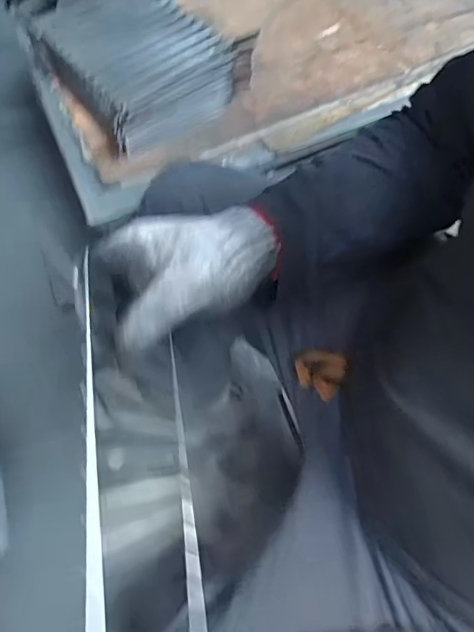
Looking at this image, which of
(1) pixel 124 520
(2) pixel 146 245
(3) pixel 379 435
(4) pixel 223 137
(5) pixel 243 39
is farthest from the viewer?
(1) pixel 124 520

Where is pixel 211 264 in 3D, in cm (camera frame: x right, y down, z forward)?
(-1.8, -3.5, 32.0)

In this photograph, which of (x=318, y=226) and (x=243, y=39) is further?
(x=243, y=39)

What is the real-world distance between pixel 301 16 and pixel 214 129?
0.290 m

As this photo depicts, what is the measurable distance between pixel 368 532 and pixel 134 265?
316mm

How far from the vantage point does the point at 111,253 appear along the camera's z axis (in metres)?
0.312

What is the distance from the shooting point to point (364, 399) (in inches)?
19.50

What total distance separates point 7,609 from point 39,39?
87.3 cm

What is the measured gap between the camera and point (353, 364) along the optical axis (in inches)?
19.95

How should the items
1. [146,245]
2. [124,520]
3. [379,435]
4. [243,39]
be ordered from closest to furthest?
1. [146,245]
2. [379,435]
3. [243,39]
4. [124,520]

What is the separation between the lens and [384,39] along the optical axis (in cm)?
78.6

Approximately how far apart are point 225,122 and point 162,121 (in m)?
0.093

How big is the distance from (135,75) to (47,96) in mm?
186

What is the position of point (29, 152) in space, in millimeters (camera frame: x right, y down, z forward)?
(-476, -376, 1046)

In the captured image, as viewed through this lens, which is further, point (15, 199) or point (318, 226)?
point (15, 199)

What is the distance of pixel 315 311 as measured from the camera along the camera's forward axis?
0.544 metres

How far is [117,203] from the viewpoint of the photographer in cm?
63.8

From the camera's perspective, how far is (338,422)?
0.495 m

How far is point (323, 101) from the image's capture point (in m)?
0.722

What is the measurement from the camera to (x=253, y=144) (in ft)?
2.284

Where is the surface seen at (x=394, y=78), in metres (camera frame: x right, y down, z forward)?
(0.239, -0.367, 0.750)

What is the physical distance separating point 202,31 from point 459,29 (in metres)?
0.428

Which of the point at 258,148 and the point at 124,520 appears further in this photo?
the point at 124,520
